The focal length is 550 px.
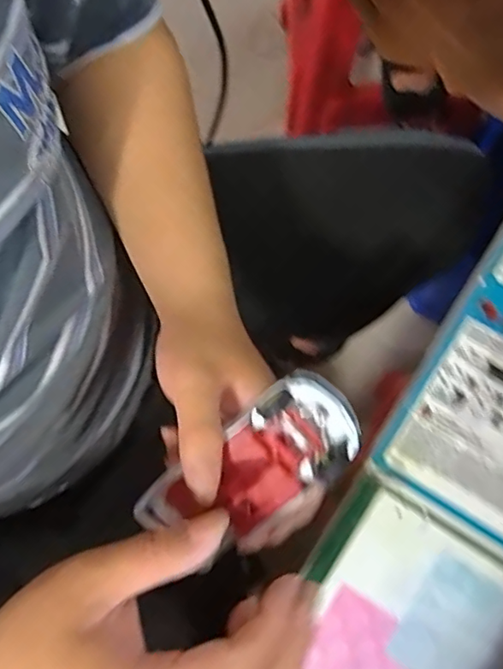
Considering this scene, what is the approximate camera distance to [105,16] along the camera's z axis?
0.341 m

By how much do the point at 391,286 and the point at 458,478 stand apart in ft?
0.717

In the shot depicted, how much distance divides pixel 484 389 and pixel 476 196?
240 millimetres

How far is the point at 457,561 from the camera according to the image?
32.3cm

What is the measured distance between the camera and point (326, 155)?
1.687 feet

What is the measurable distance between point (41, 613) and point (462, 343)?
0.280 metres

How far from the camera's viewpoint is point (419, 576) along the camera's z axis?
1.059 feet

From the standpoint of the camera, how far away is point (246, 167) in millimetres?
518

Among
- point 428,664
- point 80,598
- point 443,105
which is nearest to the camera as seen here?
point 80,598

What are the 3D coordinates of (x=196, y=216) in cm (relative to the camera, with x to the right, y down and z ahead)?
(-3.6, -7.6, 35.8)

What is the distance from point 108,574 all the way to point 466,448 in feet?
0.747

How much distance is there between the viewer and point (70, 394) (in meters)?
0.352

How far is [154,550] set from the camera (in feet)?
0.748

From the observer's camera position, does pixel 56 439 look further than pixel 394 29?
No

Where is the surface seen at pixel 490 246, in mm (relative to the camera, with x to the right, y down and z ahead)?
(161, -59, 369)

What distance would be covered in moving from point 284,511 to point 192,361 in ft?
0.305

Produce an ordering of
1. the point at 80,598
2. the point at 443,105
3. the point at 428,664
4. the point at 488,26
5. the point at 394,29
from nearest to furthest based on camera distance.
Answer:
the point at 80,598
the point at 428,664
the point at 488,26
the point at 394,29
the point at 443,105

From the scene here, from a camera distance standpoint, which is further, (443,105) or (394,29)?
(443,105)

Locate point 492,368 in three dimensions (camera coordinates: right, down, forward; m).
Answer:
(0.154, 0.022, 0.347)

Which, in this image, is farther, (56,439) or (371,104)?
(371,104)

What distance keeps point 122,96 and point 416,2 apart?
49.4 cm

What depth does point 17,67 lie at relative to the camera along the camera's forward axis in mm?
256

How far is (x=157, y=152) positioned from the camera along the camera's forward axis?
0.355 m
